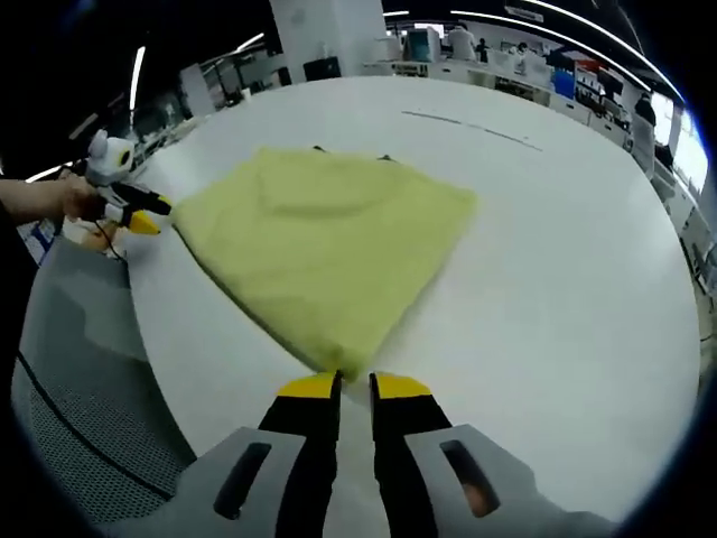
**farther from camera: point (465, 457) or point (201, 409)?**
Point (201, 409).

**How much farther away does point (371, 102) sit than point (198, 428)? Round it.**
15 inches.

**In this photo, does point (505, 104) lie less than 8 inches from the point the shot was taken from?**
No.

**I want the one farther from the camera, point (212, 362) or point (457, 420).**
Point (212, 362).

**Compute the norm of the vector from point (505, 104) to point (212, 362). Round it.**
33 inches.

